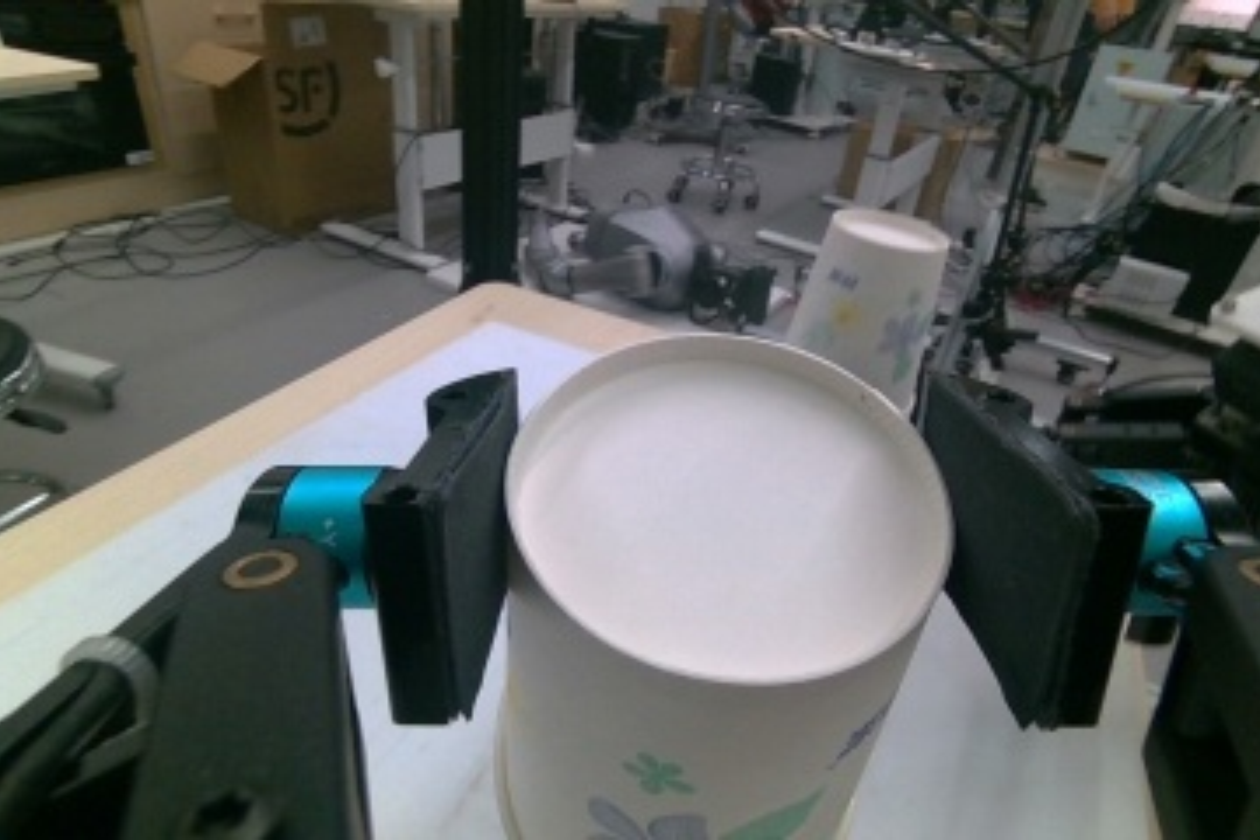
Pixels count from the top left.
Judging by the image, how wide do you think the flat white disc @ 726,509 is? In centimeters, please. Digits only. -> 5.2
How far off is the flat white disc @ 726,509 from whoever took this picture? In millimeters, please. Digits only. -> 92
